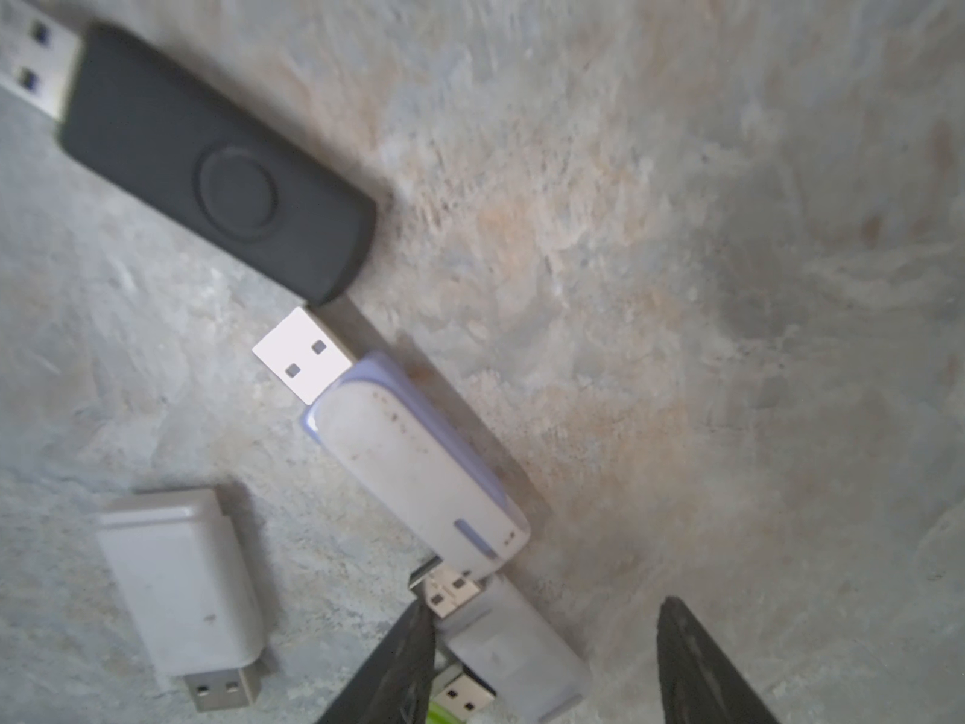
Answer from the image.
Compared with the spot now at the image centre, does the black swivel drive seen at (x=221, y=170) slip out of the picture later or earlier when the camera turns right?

Earlier

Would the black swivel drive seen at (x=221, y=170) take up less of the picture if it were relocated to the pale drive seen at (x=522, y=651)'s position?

Yes

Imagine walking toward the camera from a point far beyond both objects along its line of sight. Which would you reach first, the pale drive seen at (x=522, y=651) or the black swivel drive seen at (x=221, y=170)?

The pale drive

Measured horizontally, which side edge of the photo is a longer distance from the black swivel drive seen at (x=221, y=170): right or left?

Right

